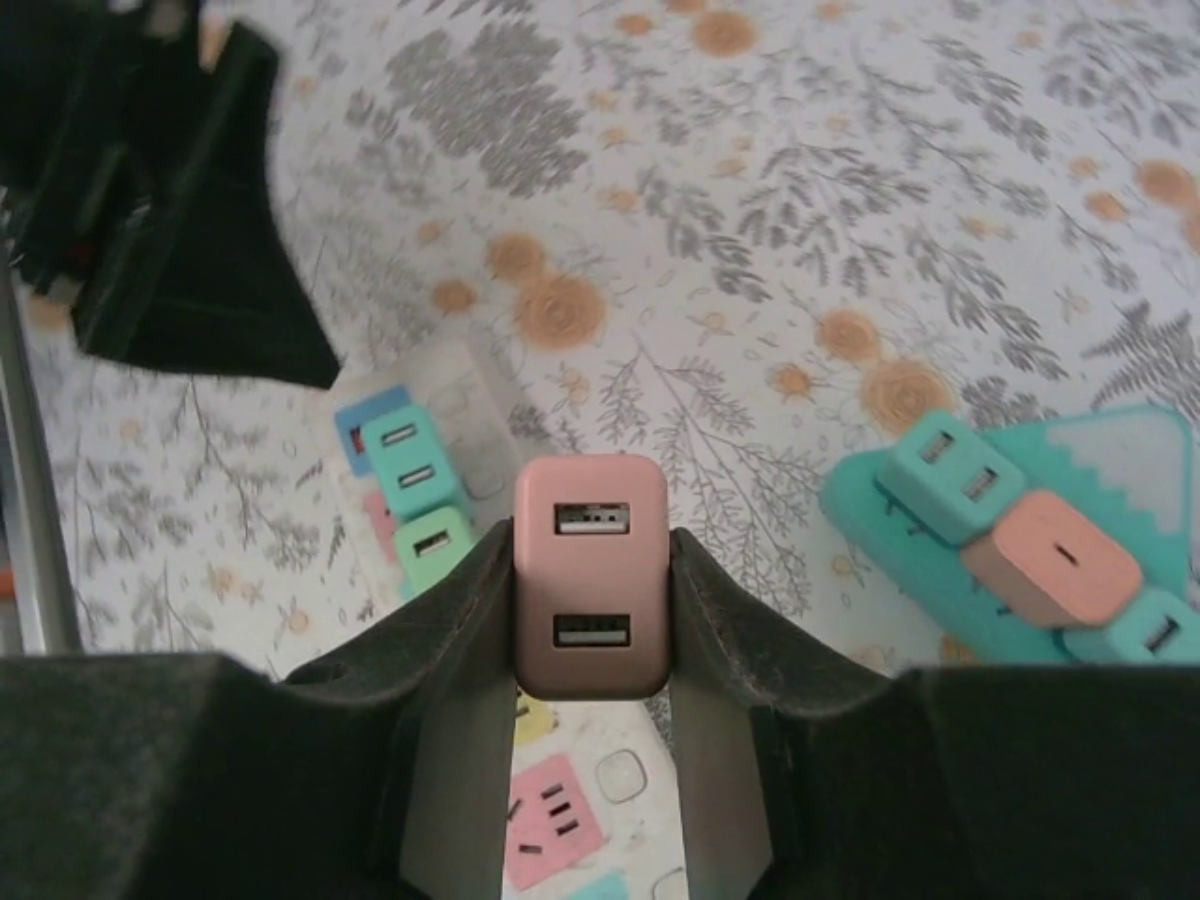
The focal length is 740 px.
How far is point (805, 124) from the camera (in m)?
0.415
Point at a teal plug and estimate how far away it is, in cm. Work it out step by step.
Location: (405, 450)
Opposite edges: (380, 486), (449, 455)
Size in pixels = √((449 - 380)² + (486 - 455)²) = 76 px
Physical size ≈ 2.6 cm
Distance = focal length · physical size / size in pixels = 740 · 2.6 / 76 = 25.3 cm
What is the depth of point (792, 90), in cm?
42.7
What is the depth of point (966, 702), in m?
0.034
